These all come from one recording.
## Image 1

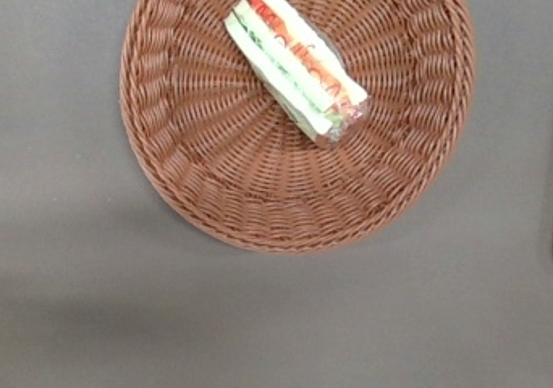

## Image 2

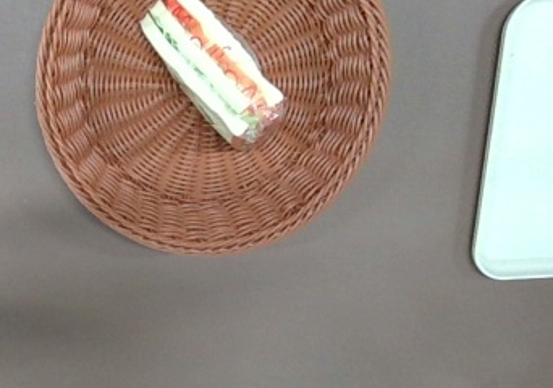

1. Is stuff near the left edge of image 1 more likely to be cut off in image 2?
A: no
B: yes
B
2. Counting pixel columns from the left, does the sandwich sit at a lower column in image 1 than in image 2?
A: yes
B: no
B
